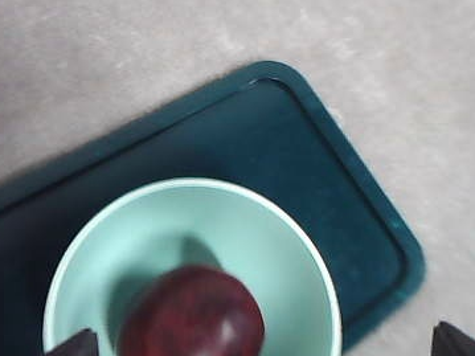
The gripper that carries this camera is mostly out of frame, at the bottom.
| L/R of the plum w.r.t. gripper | left |
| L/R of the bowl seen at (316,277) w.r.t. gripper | right |
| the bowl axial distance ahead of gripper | 5 inches |
